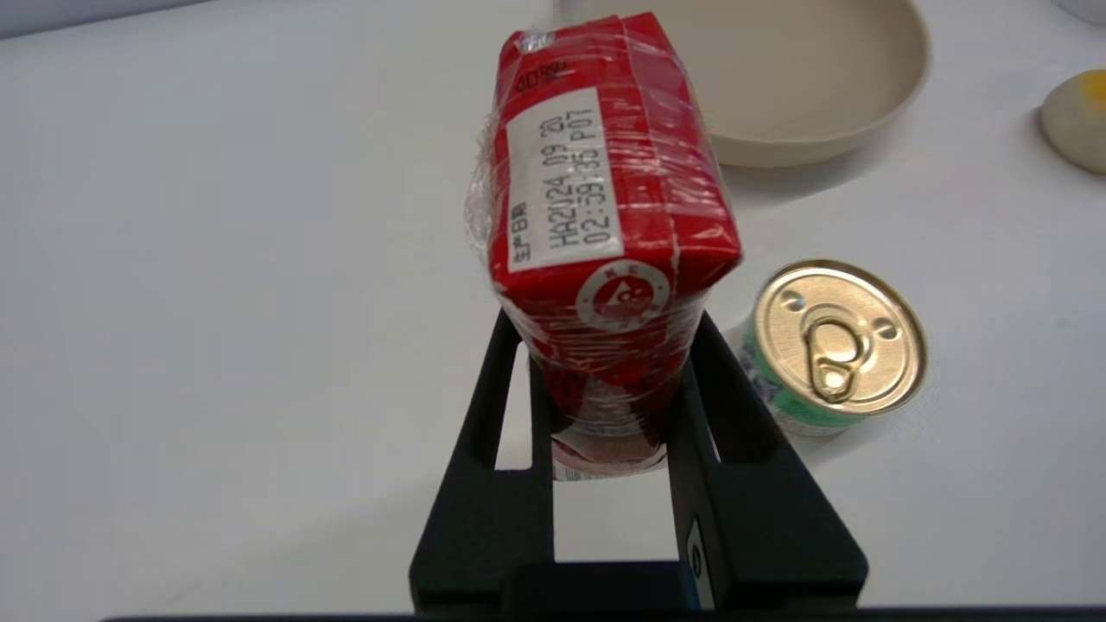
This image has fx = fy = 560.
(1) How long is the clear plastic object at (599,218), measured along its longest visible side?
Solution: ~6.2 centimeters
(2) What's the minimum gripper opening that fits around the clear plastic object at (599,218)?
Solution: ~2.9 centimeters
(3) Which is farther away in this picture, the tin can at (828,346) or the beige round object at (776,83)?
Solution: The beige round object
